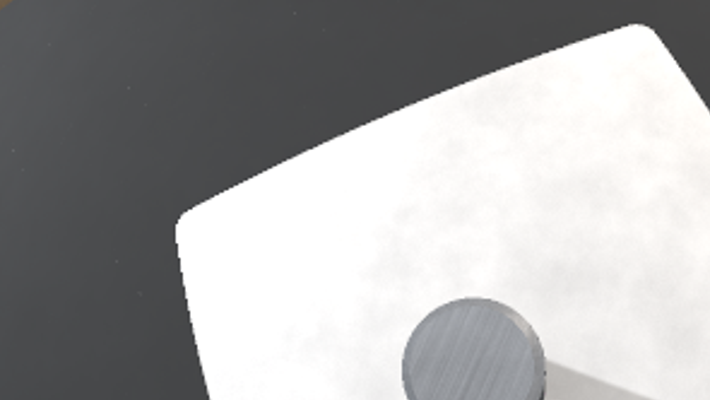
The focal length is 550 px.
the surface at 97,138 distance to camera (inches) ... 19.8
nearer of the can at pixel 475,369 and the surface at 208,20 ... can at pixel 475,369
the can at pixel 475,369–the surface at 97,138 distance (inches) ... 18.0
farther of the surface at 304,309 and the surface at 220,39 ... surface at 220,39
